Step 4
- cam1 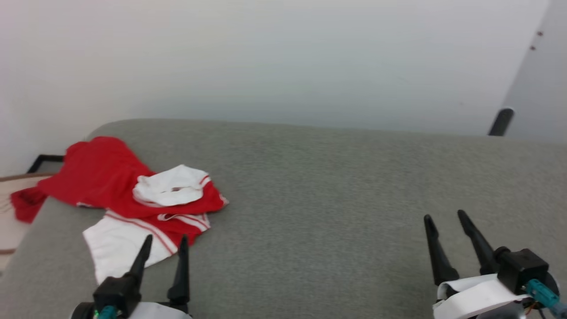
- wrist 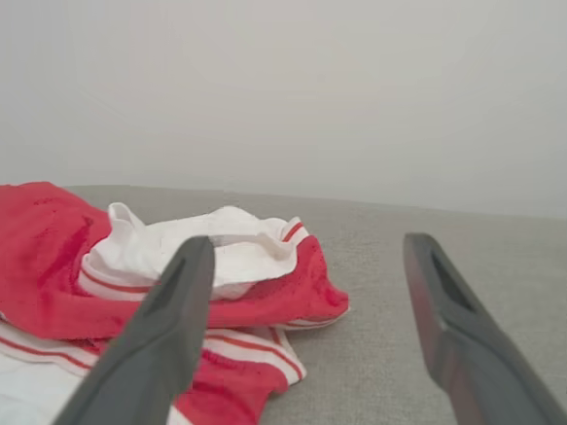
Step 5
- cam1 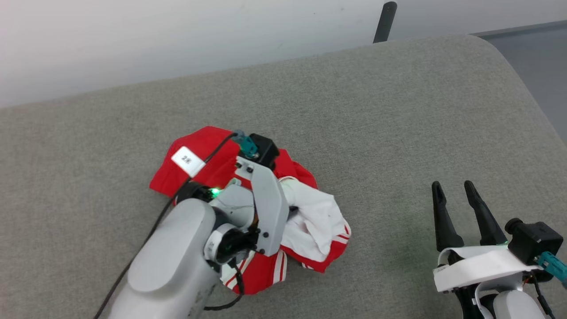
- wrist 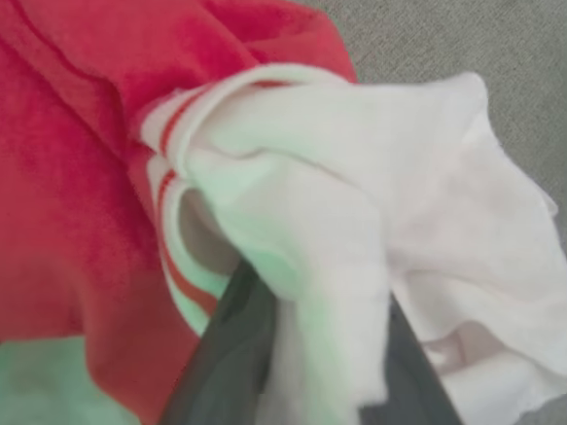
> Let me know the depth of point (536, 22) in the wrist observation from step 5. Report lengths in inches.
8.2 inches
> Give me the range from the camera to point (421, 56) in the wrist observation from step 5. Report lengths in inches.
7.3 inches
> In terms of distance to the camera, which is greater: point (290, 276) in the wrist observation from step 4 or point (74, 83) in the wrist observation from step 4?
point (74, 83) in the wrist observation from step 4
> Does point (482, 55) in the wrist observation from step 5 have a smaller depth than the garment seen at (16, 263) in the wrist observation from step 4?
yes
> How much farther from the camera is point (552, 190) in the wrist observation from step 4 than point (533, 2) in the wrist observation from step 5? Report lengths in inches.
18.0 inches
